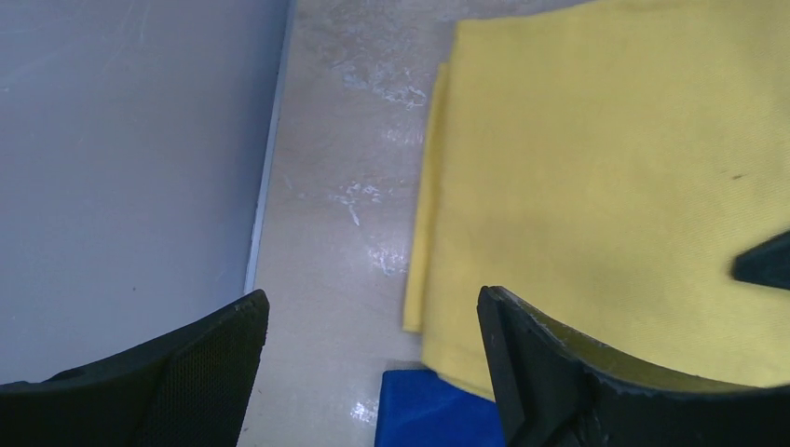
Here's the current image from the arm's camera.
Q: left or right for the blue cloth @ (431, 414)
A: Right.
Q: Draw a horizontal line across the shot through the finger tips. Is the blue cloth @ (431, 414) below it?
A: Yes.
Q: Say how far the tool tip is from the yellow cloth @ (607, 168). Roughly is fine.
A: 22 centimeters.
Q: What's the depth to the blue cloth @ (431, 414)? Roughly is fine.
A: 30 centimeters.
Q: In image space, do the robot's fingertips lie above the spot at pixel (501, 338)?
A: Yes.
